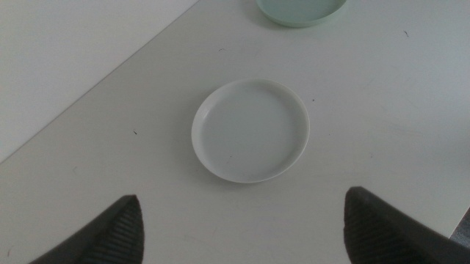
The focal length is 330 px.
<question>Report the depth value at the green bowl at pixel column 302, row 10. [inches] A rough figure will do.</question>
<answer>Looks like 27 in.</answer>
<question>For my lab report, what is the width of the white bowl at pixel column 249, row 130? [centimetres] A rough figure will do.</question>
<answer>Around 19 cm across.</answer>
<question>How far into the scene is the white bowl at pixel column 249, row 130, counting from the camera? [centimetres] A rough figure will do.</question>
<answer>Looks like 55 cm.</answer>
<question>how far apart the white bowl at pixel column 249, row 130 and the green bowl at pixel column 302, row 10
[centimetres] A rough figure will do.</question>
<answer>My estimate is 30 cm.</answer>
